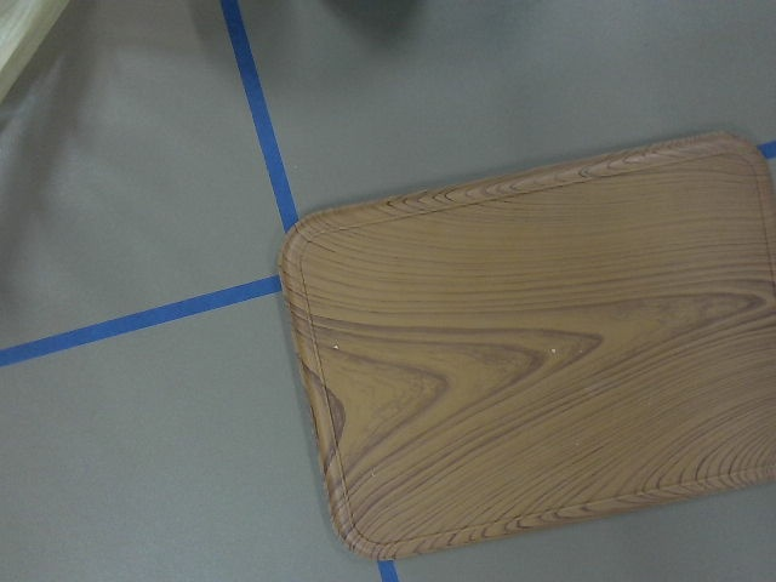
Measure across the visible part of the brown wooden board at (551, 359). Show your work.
True size ~ 21.4 cm
Edges: (514, 175), (584, 518)
Size in pixels = sqrt((584 - 514)**2 + (518 - 175)**2) = 350 px
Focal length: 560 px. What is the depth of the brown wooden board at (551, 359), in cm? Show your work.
Distance = focal length * true size / size in pixels = 560 * 21.4 / 350 = 34.2 cm
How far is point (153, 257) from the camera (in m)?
0.346
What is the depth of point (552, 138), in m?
0.346
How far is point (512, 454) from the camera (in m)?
0.342
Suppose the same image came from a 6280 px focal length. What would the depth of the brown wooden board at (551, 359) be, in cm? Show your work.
Distance = focal length * true size / size in pixels = 6280 * 21.4 / 350 = 384.0 cm
